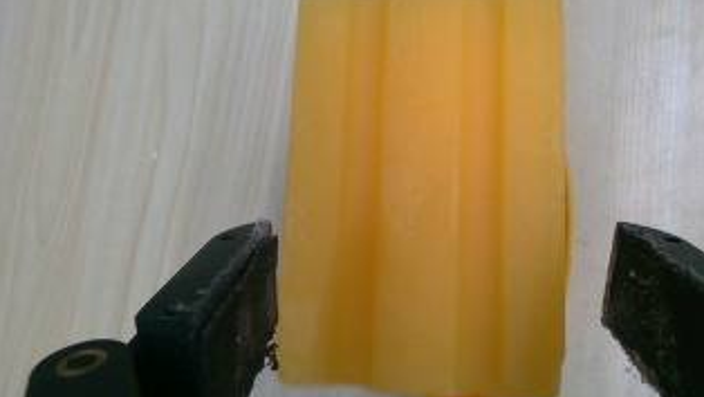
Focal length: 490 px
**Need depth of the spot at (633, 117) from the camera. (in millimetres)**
191 millimetres.

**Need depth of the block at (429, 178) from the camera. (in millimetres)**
118 millimetres.

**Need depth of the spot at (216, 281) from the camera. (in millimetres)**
75 millimetres.

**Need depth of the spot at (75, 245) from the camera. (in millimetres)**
243 millimetres.

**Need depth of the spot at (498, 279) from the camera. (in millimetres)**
112 millimetres.

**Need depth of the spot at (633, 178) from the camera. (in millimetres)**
187 millimetres.

